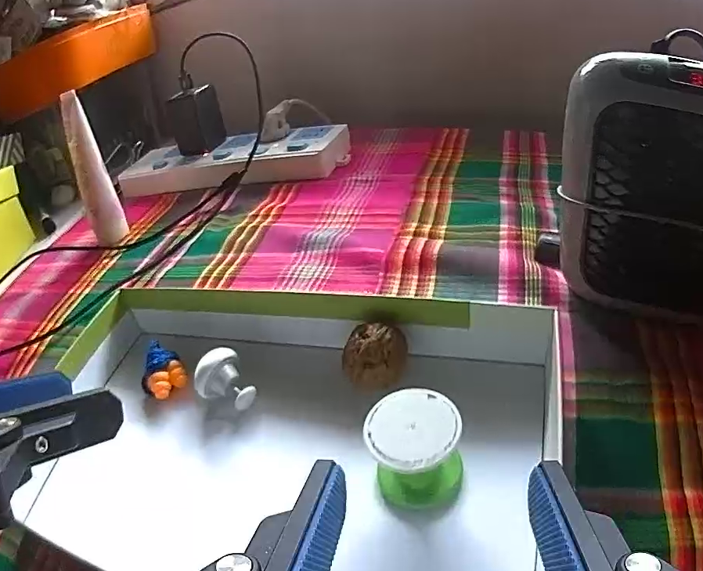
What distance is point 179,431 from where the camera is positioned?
8.48 inches

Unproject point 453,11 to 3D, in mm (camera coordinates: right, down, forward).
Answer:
(99, -309, 467)

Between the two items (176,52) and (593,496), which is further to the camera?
(176,52)

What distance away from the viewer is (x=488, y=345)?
20.6cm

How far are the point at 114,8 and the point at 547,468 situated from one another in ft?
2.135

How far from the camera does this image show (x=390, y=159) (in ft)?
1.413

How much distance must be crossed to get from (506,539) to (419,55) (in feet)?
1.662

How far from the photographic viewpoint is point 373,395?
0.211 meters

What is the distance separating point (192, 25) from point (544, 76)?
1.494ft

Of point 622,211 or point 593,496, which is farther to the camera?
point 622,211

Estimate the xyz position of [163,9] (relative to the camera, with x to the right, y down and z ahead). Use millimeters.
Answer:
(-277, -389, 561)

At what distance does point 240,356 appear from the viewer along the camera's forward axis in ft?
0.813

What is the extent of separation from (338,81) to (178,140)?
208mm

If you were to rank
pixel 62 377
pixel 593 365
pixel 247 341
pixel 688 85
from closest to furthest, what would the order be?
pixel 688 85 < pixel 62 377 < pixel 593 365 < pixel 247 341

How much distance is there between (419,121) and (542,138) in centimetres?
16.1

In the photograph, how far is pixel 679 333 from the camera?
0.205 metres

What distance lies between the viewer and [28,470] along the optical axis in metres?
0.116

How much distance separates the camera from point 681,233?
0.178 metres

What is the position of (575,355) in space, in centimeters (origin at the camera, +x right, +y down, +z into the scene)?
(10.5, 3.2, 20.8)

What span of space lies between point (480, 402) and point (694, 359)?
113mm

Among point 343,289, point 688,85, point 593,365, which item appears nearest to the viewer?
point 688,85

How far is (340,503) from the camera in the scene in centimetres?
11.0

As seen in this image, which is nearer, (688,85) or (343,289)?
(688,85)
